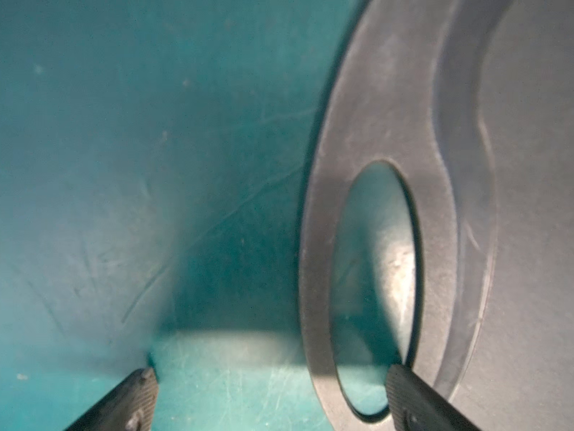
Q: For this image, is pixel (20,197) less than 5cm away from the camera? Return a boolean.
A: False
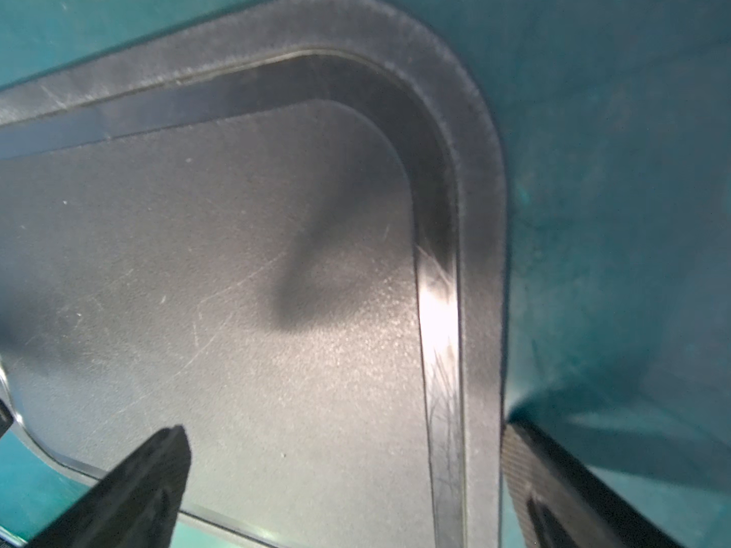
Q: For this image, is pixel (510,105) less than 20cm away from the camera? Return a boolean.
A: True
